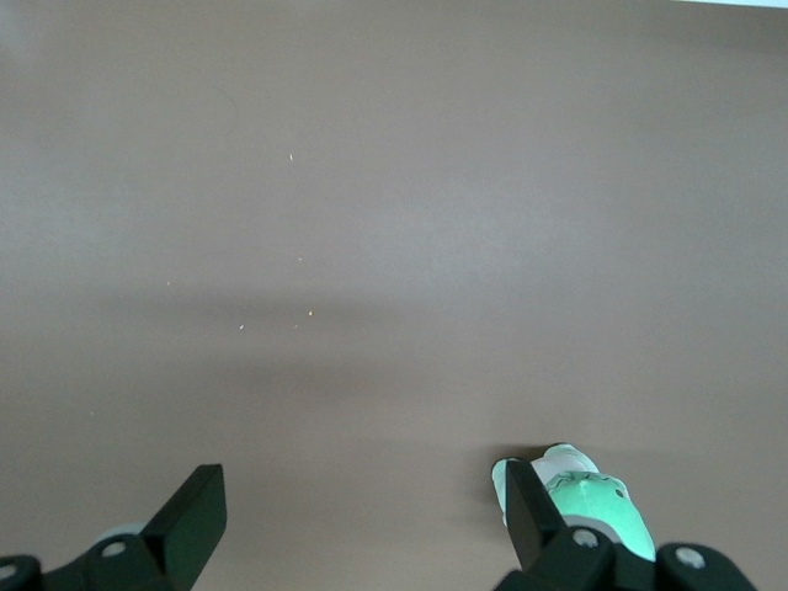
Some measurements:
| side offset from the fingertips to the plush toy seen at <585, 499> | 17.2 cm to the right |
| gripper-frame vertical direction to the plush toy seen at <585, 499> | down |
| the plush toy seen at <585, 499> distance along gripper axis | 22.0 cm |
